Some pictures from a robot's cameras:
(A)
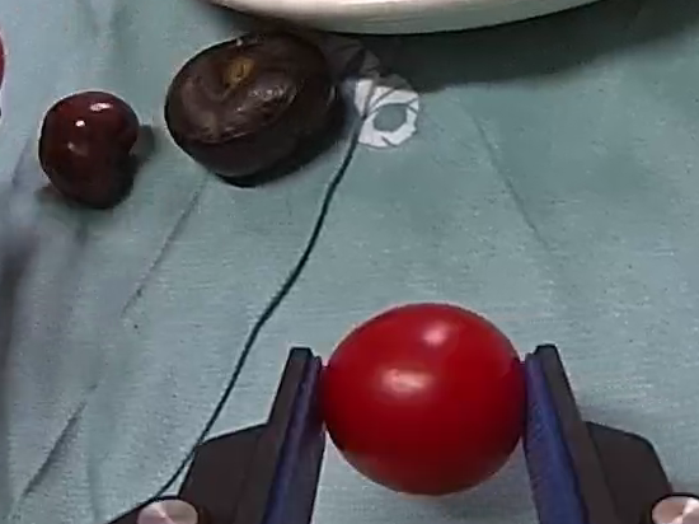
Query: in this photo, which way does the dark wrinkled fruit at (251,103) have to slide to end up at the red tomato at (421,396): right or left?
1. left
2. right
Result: 2.
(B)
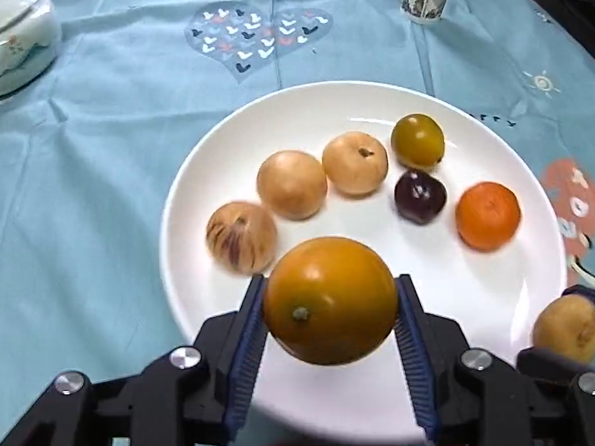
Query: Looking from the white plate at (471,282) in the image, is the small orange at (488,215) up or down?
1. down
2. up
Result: 2.
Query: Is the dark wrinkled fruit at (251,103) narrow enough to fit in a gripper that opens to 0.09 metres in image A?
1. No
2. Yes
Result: 2.
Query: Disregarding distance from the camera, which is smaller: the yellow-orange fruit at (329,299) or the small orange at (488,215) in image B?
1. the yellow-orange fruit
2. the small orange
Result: 1.
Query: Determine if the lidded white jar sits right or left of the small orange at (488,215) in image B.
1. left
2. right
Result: 1.
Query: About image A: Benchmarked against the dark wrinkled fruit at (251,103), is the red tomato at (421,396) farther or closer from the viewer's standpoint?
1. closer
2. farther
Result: 1.
